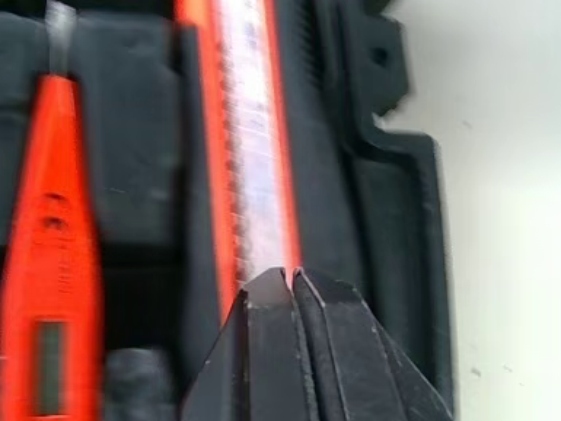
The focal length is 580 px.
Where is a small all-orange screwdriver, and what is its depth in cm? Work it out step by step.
Position in the image: (42, 344)
Endpoints: (1, 303), (101, 307)
Size in pixels = √((101 - 1)² + (307 - 303)²) = 100 px
Physical size ≈ 1.7 cm
Distance from the camera = focal length × physical size / size in pixels = 580 × 1.7 / 100 = 9.9 cm
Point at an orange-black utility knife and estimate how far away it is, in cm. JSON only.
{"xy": [246, 96], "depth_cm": 11.7}
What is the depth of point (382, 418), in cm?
6.3
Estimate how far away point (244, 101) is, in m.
0.116
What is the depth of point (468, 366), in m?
0.136
